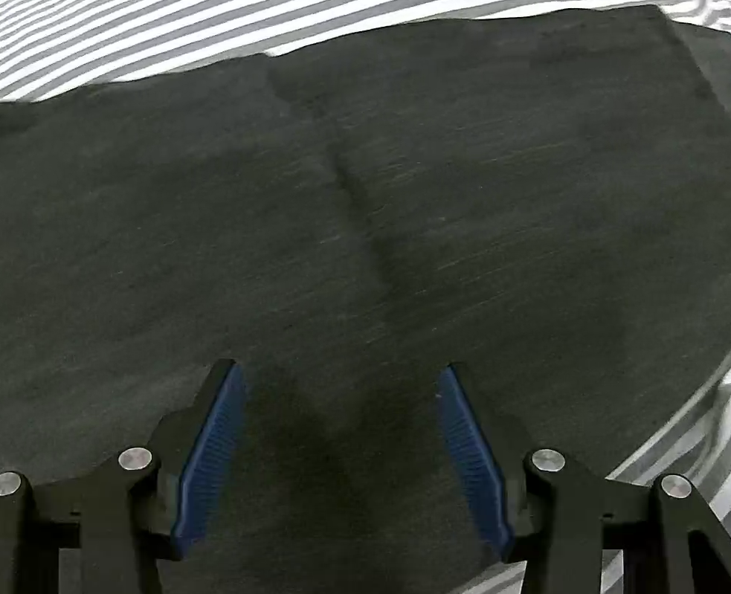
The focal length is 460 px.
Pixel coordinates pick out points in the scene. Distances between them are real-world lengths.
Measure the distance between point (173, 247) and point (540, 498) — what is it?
13.7cm

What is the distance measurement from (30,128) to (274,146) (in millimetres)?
125

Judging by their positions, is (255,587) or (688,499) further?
(255,587)

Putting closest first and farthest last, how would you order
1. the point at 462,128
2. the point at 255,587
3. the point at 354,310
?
the point at 255,587, the point at 354,310, the point at 462,128

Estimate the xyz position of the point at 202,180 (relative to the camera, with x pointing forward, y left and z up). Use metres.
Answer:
(0.160, 0.061, 0.043)

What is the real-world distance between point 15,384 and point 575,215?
219 millimetres

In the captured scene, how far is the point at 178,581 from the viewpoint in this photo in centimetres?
11.1

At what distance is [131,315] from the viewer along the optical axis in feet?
0.464

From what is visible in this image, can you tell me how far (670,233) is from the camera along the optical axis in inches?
6.26

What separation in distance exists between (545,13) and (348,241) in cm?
18.3

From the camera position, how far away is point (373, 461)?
12.6cm

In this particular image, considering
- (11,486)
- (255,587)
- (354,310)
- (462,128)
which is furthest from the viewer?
(462,128)

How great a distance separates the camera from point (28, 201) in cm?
15.2

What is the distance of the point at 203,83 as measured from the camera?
0.178 m

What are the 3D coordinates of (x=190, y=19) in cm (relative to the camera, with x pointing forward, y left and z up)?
(19.6, 9.2, 14.5)

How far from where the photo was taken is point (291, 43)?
0.190 meters

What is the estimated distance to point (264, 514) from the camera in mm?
119

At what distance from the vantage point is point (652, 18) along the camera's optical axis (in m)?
0.203

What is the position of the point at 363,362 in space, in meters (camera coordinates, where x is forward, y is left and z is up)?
(0.138, 0.001, -0.020)

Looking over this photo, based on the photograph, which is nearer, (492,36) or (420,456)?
(420,456)

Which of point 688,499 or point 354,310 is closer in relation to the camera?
point 688,499

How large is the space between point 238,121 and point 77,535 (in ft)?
0.519

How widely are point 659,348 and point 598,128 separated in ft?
0.327
